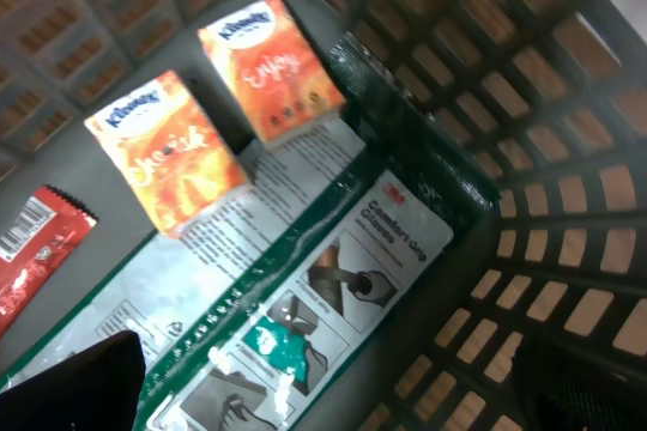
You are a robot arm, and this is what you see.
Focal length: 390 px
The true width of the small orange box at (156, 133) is 0.050 m.
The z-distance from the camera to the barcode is 0.203 m.
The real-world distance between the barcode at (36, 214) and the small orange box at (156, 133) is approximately 0.080 m.
